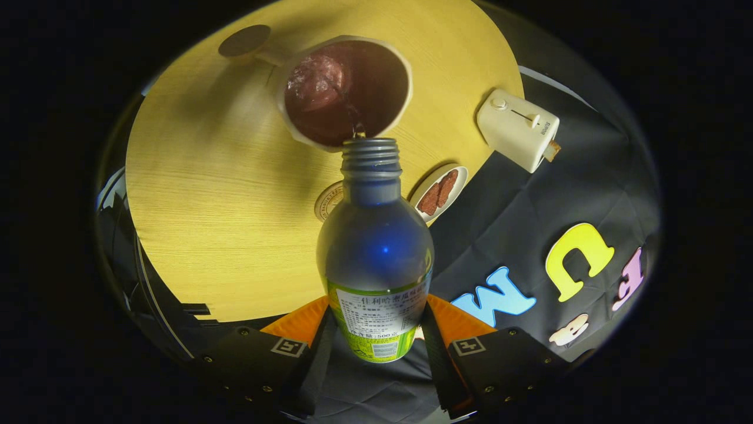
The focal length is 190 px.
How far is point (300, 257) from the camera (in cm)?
36.5
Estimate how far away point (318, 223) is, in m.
0.32
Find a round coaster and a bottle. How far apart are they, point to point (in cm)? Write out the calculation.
Round coaster: at (330, 196), depth ≈ 29.4 cm
Bottle: at (375, 246), depth ≈ 7.8 cm
Gap in the image plane ≈ 9.4 cm
Depth gap = 29.4 - 7.8 = 21.6 cm
Distance = √(gap in the image plane² + depth gap²) = √(9.4² + 21.6²) = 23.6 cm
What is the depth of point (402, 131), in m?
0.28
